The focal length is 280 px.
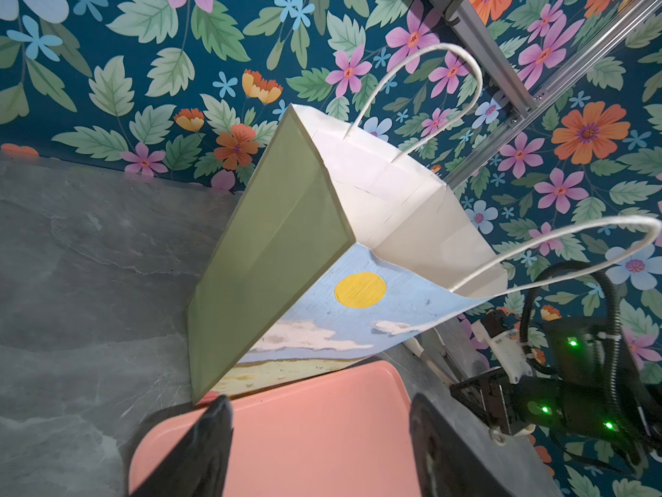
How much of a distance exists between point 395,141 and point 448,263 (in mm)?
389

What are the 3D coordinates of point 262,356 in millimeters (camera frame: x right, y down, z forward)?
(-55, 80, 217)

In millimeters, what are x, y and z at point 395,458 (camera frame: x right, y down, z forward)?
(90, 277, 391)

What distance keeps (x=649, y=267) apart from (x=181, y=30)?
0.856 metres

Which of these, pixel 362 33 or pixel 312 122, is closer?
pixel 312 122

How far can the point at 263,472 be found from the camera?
0.942ft

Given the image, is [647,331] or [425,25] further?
[647,331]

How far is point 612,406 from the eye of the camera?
294mm

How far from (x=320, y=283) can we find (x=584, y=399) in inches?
14.18

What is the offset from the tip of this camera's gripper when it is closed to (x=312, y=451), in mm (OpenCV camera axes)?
(-19, 176, 236)

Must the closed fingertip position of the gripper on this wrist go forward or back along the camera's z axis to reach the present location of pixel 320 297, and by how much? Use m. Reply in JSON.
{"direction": "forward", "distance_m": 0.070}

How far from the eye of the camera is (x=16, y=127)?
0.318 metres

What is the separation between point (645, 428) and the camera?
0.285 metres

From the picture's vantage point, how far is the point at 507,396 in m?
0.375

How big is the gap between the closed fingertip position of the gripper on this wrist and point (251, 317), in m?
0.120

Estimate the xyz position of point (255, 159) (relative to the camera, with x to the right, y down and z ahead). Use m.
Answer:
(-0.136, -0.149, 0.496)

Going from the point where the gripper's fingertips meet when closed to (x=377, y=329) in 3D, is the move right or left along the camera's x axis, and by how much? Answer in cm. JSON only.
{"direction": "right", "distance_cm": 4.2}

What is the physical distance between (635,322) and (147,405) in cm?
82.6

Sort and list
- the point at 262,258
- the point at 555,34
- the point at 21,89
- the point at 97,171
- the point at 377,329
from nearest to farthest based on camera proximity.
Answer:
the point at 262,258 → the point at 377,329 → the point at 21,89 → the point at 97,171 → the point at 555,34

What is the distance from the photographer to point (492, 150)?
2.408ft

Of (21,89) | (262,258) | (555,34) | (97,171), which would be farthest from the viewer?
(555,34)

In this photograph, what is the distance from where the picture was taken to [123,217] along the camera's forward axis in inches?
13.93

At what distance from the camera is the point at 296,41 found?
378 millimetres

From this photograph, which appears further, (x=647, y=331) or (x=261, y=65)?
(x=647, y=331)

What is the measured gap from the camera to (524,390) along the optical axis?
14.50 inches

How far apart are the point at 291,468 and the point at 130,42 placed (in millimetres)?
482

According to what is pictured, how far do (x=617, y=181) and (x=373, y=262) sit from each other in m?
0.717
